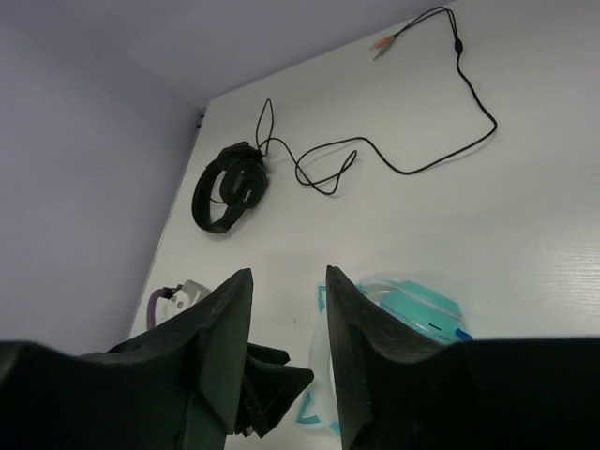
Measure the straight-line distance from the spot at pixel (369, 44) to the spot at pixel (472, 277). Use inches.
17.7 in
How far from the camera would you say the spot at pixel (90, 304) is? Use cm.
76.2 cm
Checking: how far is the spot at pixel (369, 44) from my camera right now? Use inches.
25.0 in
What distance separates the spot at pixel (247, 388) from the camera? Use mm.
334 mm
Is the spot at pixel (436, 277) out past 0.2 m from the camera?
yes
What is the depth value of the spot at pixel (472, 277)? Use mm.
390 mm
